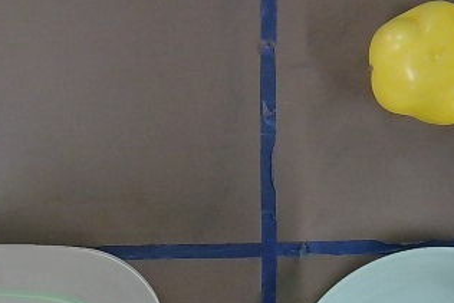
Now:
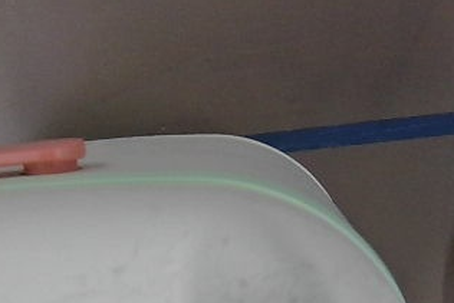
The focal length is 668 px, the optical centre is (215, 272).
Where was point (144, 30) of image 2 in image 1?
[43, 171]
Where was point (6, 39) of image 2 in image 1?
out of view
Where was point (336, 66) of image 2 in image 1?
[171, 207]
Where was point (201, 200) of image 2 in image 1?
out of view
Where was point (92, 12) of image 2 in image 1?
[8, 156]
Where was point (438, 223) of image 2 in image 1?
out of view
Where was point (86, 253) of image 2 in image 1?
out of view
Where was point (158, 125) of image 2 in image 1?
[48, 234]
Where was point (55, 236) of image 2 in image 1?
out of view
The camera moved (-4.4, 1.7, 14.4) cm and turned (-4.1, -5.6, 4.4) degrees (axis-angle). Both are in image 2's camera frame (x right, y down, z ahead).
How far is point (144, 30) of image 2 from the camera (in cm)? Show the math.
Same point in image 1: (43, 171)
Lens distortion: small
With the camera's turn undone = (43, 171) rotated by (4.1, 5.6, -4.4) degrees = (100, 135)
Disparity in y = 135 − 30 = 105 px
Pixels from centre = 135 − 272 = -137 px
Depth = (focal length × move down − pixels from centre × move ahead) ÷ disparity = (668 × 1.7 − (-137) × 14.4) ÷ 105 = (1135.6 − (-1972.8)) ÷ 105 = 3108.4 ÷ 105 = 29.6 cm
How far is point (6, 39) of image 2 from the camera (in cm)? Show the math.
Same point in image 1: out of view, so can't triangulate
Depth by eye ≈ 29.9 cm
